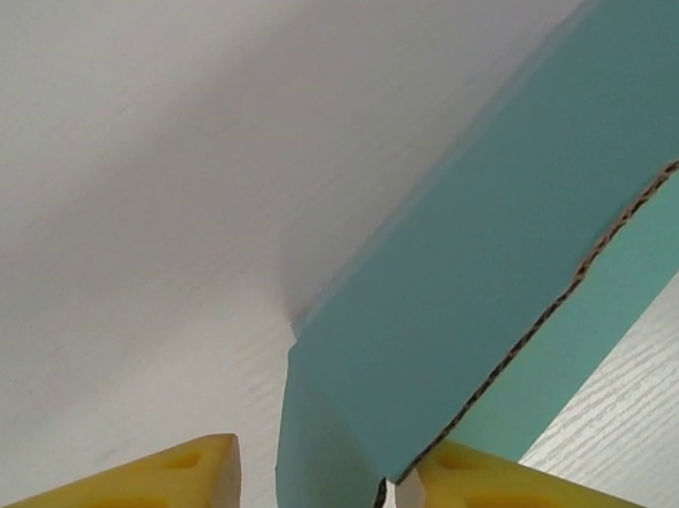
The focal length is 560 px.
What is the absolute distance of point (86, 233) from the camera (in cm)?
20.1

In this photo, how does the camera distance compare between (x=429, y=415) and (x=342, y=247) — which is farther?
(x=342, y=247)

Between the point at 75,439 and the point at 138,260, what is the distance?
6.9 centimetres

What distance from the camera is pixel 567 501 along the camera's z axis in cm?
6.9

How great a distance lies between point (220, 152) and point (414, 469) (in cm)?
15.5

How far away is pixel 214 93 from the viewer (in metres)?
0.208

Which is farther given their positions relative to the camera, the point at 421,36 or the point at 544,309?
the point at 421,36

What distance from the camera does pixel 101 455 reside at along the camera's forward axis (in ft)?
0.643

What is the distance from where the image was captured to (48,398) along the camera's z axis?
0.197 metres

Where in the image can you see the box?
(517, 240)

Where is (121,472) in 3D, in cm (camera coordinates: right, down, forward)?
(-3.0, 3.0, 7.4)

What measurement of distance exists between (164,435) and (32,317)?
6.5 cm

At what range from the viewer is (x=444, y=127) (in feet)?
0.707

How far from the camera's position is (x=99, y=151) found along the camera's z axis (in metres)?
0.203

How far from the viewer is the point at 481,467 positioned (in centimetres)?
7.8

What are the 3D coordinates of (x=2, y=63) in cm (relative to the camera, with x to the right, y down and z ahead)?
(-12.7, -7.2, 20.1)

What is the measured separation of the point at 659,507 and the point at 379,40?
200 millimetres
